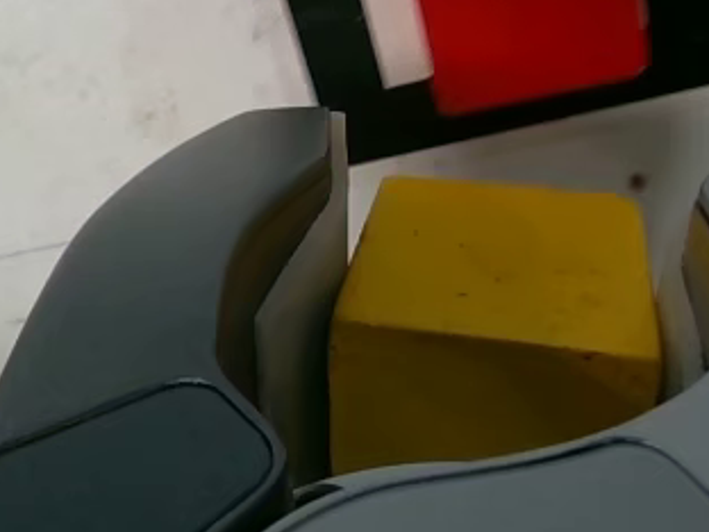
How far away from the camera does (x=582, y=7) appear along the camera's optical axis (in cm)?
16.7

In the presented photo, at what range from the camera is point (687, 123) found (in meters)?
0.22

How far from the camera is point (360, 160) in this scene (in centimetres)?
22.8

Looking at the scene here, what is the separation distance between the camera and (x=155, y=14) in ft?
0.69

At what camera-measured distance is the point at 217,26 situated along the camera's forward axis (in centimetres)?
21.0

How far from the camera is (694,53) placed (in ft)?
0.69

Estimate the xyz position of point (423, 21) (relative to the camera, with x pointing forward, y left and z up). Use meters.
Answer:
(0.170, -0.013, 0.047)

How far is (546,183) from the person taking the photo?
23.0 cm

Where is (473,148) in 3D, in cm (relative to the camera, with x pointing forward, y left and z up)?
(22.6, -3.0, 3.0)

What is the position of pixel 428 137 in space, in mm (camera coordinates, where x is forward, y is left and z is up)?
(225, -19, 33)

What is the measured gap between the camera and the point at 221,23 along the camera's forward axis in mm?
210

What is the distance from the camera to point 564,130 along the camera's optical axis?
223 millimetres
